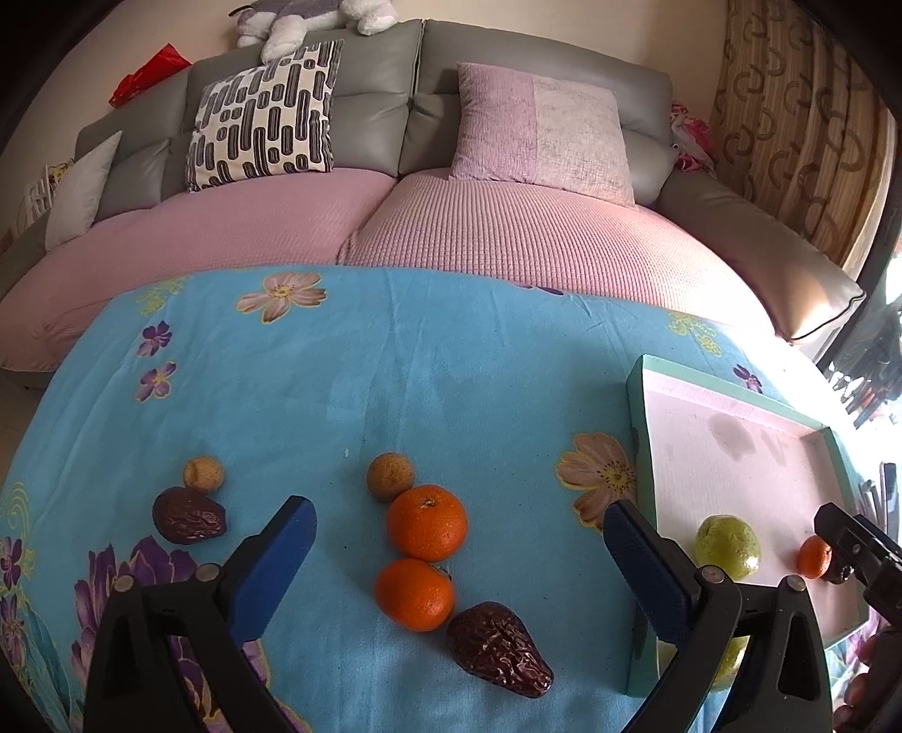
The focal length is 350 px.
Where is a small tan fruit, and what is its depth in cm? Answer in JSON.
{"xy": [389, 474], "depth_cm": 17.2}
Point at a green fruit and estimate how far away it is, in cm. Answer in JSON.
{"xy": [725, 541], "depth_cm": 13.7}
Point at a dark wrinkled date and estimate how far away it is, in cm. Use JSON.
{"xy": [490, 642], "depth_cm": 11.3}
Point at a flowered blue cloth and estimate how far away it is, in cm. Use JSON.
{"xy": [292, 378], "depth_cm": 22.4}
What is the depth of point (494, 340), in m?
0.270
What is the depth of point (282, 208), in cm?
44.5
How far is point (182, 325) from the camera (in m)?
0.243
